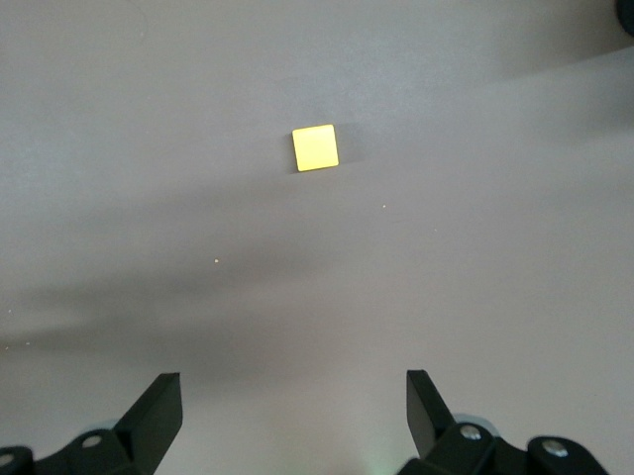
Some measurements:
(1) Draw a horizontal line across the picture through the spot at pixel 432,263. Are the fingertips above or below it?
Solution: below
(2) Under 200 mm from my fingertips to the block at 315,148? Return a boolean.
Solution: false
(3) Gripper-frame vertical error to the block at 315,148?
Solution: 133 mm up
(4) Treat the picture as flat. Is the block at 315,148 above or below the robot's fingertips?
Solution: above
